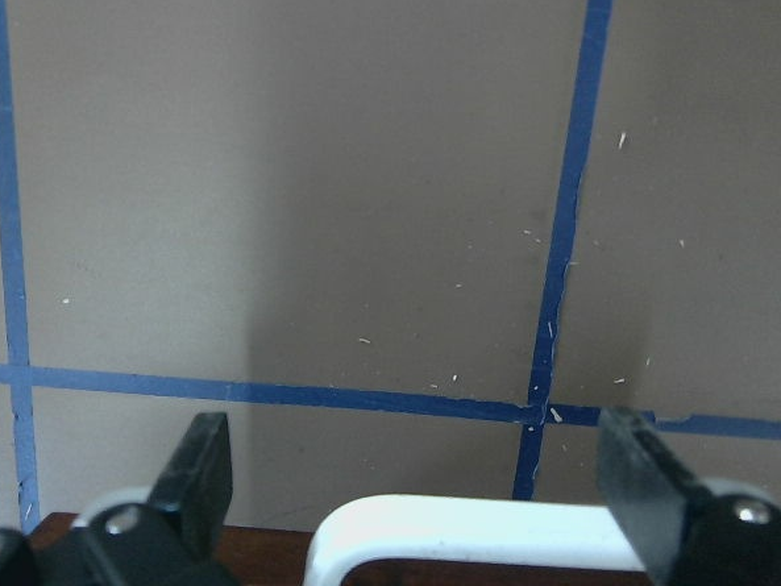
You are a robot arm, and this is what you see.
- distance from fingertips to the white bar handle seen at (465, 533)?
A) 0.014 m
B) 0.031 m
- B)
